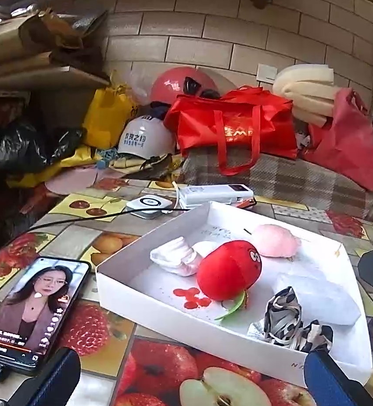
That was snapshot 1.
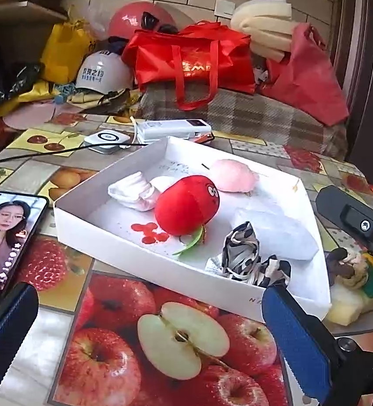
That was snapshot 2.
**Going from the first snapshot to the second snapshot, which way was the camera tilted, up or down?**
Down

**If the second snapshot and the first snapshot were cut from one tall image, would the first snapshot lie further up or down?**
Up

